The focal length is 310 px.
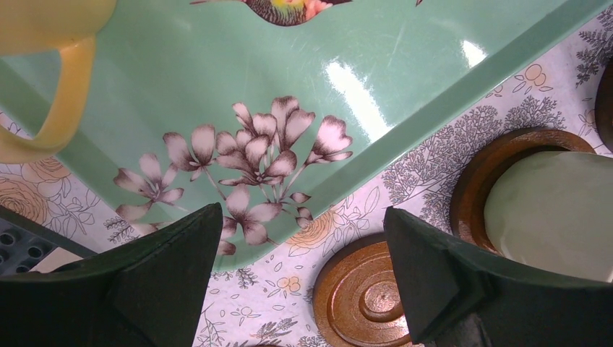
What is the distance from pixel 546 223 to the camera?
0.537ft

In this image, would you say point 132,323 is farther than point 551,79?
No

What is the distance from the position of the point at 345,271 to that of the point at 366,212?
0.146ft

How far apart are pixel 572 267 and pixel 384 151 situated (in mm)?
111

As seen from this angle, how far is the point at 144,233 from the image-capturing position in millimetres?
199

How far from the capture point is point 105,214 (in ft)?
0.650

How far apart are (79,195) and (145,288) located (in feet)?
0.499

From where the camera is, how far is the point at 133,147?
183mm

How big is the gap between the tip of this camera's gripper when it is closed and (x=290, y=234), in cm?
5.5

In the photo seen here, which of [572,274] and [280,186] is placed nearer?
[572,274]

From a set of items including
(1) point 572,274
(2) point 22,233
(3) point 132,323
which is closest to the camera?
(3) point 132,323

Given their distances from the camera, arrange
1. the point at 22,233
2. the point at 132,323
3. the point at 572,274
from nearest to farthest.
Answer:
the point at 132,323 < the point at 572,274 < the point at 22,233

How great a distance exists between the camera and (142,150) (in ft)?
0.605

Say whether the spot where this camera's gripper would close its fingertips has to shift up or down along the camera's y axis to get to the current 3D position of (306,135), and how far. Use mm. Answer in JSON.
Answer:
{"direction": "up", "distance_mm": 44}

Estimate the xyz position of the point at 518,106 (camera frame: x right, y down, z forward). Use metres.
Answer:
(0.141, -0.047, 0.207)

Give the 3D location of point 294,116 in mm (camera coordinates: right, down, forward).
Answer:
(-8, -36, 189)

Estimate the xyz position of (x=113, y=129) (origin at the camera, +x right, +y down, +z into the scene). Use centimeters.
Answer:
(-11.3, -2.7, 17.9)

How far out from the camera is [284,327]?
9.57 inches

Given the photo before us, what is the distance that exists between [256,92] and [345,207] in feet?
0.318

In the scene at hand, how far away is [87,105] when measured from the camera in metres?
0.173

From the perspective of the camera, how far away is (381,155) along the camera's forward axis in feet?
0.654

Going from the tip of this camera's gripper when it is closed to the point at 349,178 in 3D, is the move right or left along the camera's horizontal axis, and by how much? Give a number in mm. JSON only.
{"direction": "right", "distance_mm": 28}

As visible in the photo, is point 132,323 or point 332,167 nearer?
point 132,323

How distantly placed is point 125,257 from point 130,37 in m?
0.134

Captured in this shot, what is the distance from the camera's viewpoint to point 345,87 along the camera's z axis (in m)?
0.187

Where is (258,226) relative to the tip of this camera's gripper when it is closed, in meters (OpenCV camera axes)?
(-0.031, 0.015, 0.059)

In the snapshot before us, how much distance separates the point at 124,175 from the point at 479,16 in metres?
0.234
